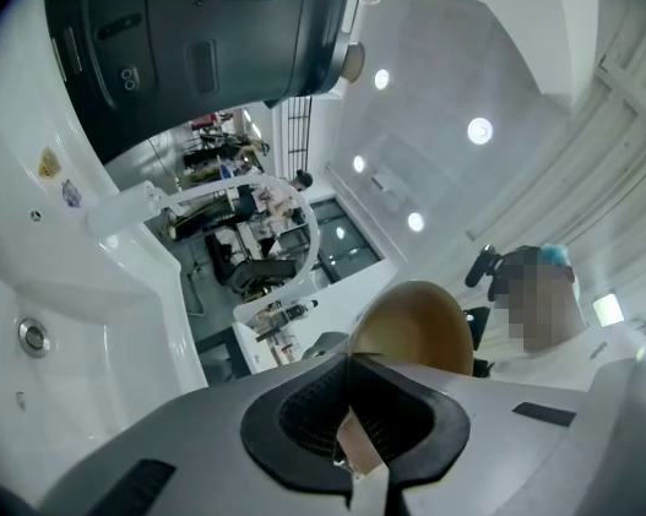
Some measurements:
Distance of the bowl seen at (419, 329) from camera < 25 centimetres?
Yes
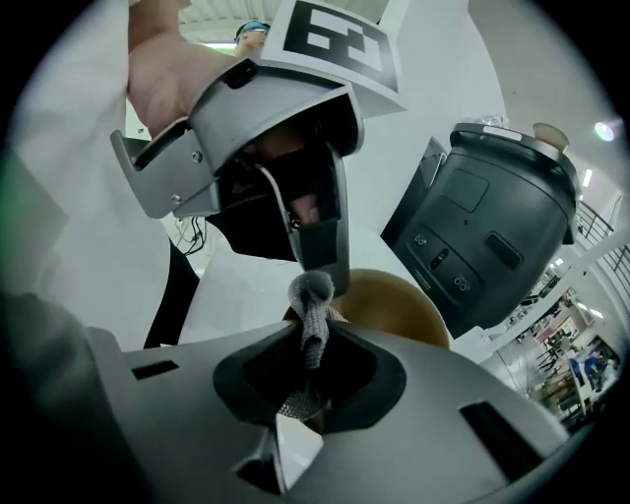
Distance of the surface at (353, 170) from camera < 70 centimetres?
Yes
